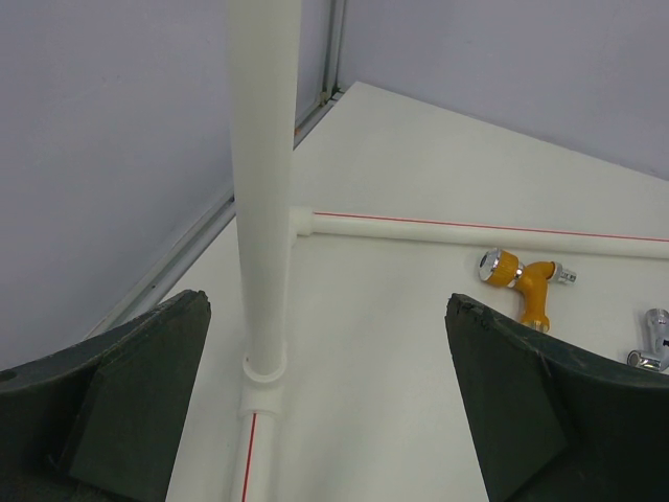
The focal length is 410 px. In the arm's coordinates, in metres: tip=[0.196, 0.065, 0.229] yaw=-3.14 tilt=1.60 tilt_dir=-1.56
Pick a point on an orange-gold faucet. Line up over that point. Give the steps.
Orange-gold faucet: at (500, 269)
Where the gripper would land: (299, 465)
Error right in the image ≈ 0.196 m
Error up in the image ≈ 0.183 m
Image right, in the arm's axes = (cos(yaw), sin(yaw)) = (cos(-3.14), sin(-3.14)) = (-1.000, -0.002)
Image up, in the arm's axes = (-sin(yaw), cos(yaw)) = (0.002, -1.000)
Move = error right × image right + error up × image up = 0.196 × (-1.000, -0.002) + 0.183 × (0.002, -1.000) = (-0.196, -0.183) m
Target = tip + move = (0.196, 0.065) + (-0.196, -0.183) = (0.000, -0.118) m
Distance to move = √((-0.196)² + (-0.183)²) = 0.268 m
Lined up to begin with (within 0.02 m)? 0.268 ≥ 0.02, so no
